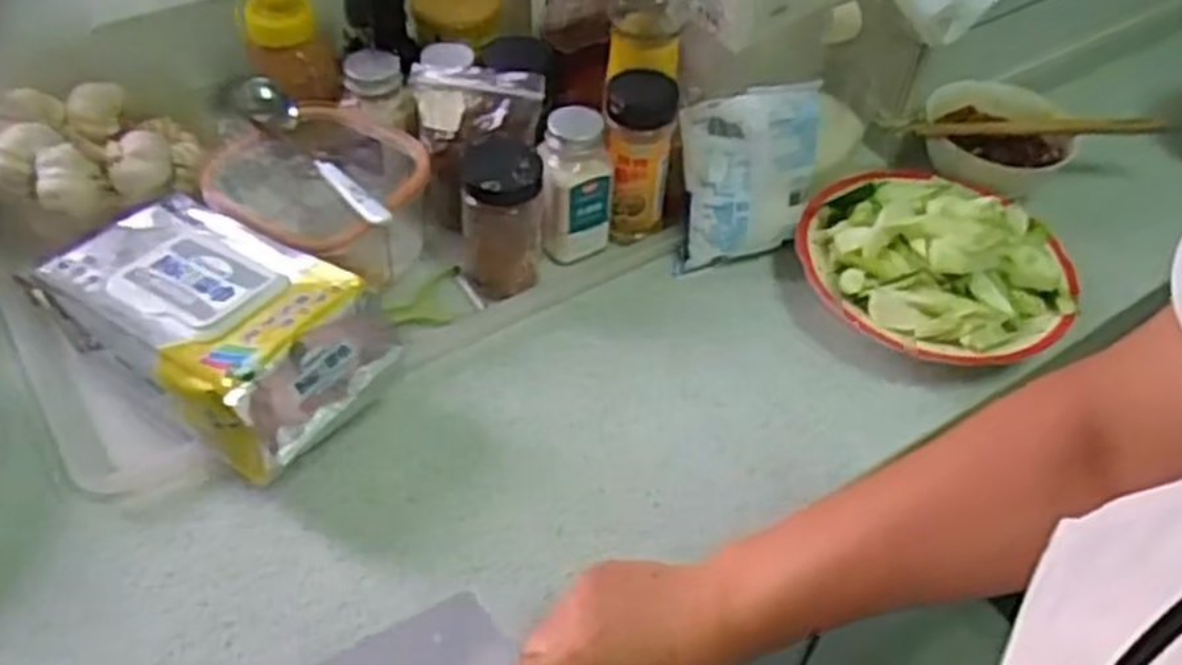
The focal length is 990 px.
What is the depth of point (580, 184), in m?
0.739
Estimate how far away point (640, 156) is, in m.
0.756
